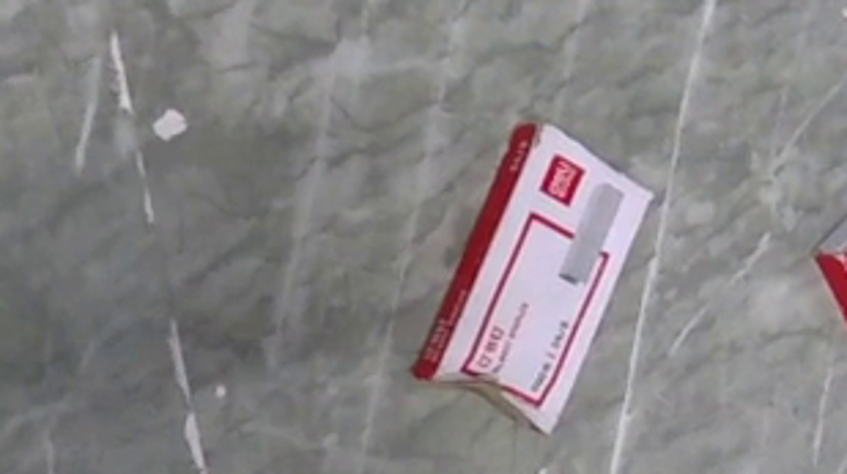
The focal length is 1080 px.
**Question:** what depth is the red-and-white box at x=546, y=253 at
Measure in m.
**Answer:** 0.262 m

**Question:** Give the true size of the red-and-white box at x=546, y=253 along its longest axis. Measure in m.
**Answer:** 0.064 m

